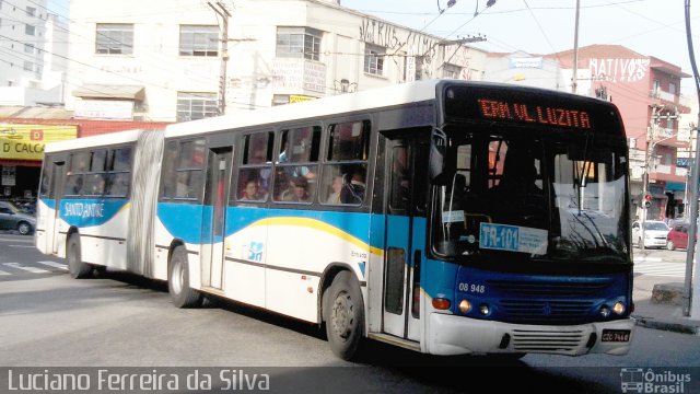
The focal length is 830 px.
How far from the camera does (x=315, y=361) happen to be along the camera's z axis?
31.0 feet

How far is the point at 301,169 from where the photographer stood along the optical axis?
10.7 m

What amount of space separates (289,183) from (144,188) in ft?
19.5

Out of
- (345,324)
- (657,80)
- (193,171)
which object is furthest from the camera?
(657,80)

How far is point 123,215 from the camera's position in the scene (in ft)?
54.9

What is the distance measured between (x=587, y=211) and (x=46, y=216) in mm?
15536

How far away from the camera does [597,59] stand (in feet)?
238

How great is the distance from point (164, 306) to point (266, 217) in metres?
3.62

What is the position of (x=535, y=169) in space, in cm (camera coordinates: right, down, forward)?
(184, -28, 822)

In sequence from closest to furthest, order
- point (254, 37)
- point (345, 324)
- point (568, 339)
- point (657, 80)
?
point (568, 339)
point (345, 324)
point (254, 37)
point (657, 80)

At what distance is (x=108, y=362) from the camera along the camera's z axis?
9047 mm

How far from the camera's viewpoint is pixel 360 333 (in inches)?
362

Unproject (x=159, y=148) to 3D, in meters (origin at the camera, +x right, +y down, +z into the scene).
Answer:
(-3.59, -0.92, 15.62)

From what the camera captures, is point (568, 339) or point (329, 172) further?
point (329, 172)

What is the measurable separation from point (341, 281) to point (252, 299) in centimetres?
249

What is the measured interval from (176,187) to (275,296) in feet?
14.4

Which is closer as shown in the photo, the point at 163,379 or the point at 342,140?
the point at 163,379

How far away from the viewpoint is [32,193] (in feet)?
146

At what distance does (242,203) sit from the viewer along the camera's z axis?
1228 centimetres

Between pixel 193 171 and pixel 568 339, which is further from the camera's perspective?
pixel 193 171

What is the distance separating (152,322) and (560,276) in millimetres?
6530

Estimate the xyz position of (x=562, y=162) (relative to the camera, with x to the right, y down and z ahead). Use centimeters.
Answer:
(214, -35, 834)

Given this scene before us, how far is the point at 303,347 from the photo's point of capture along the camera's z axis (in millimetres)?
10406
